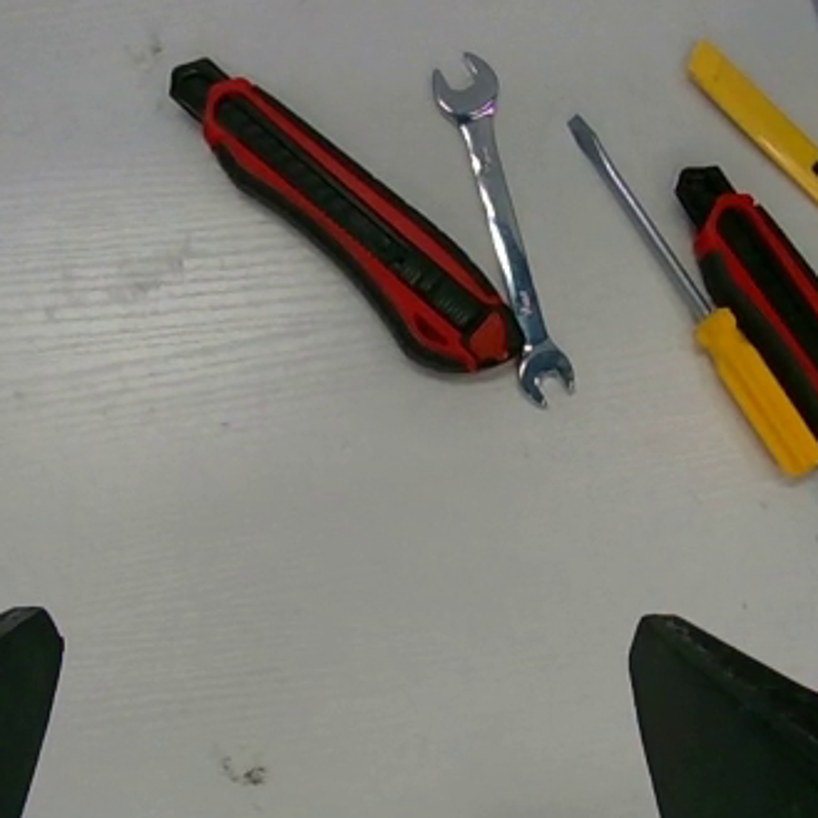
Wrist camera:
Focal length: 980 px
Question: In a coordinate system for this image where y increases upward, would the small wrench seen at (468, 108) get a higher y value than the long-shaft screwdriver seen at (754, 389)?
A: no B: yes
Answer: B

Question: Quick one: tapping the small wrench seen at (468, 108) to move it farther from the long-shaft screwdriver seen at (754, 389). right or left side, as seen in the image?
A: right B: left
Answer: A

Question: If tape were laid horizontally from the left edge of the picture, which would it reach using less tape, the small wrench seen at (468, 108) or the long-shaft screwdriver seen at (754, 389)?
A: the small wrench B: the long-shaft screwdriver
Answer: A

